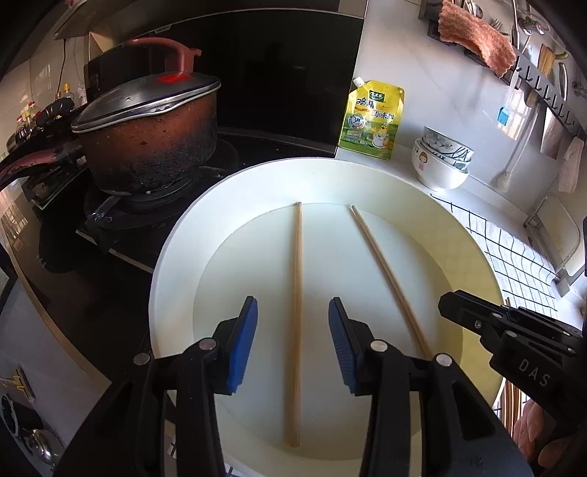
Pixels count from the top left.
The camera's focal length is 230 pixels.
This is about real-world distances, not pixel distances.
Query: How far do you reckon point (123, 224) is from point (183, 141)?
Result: About 11.1 cm apart.
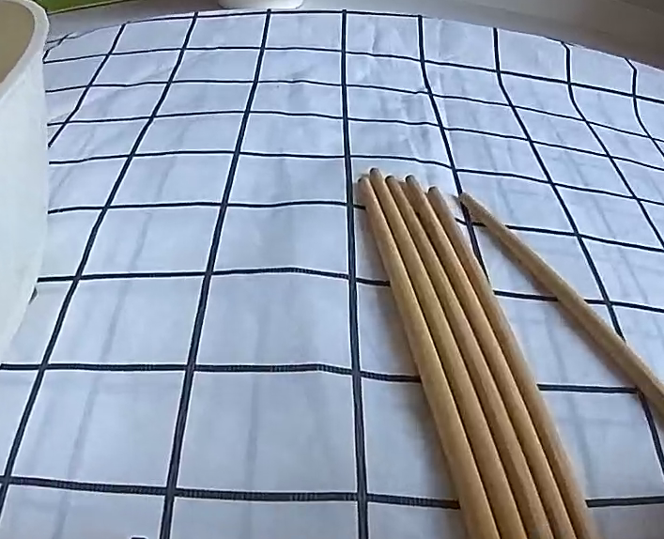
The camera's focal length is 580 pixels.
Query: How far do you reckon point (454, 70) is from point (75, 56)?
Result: About 23.2 cm apart.
